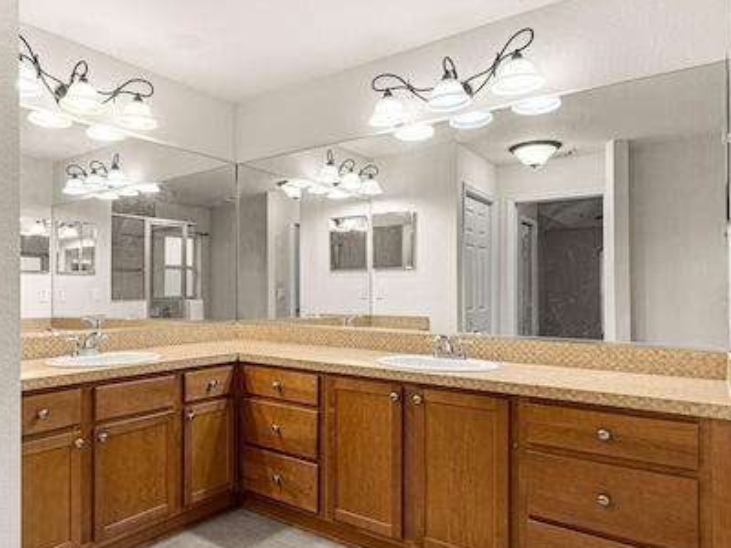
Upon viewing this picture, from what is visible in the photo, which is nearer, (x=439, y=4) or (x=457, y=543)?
(x=457, y=543)

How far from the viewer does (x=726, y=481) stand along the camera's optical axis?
1.80 m

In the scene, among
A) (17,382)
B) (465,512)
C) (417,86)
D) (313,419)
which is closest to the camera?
(17,382)

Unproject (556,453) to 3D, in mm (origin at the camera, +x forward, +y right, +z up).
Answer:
(2051, 655, -635)

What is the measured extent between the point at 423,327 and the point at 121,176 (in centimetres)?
188

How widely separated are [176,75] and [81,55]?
0.60m

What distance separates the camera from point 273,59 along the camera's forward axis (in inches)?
123

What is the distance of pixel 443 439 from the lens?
2.27m

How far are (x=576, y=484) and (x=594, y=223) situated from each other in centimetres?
113

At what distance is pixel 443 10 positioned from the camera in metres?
2.72

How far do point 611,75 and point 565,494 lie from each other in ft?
5.80

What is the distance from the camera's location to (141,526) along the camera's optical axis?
2.32 meters

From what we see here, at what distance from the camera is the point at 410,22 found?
111 inches

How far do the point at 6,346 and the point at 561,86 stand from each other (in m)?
2.53

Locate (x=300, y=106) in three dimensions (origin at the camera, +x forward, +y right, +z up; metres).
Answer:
(3.48, -0.42, 1.05)

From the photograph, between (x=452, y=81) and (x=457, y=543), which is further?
(x=452, y=81)

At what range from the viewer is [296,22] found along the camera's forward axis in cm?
274

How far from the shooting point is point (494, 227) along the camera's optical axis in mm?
2831

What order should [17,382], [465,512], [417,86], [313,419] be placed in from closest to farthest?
[17,382] → [465,512] → [313,419] → [417,86]

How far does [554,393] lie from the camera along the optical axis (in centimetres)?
205

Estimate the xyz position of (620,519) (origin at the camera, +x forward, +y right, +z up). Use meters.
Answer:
(1.93, 0.82, -0.80)

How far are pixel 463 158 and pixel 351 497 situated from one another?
1.74 metres
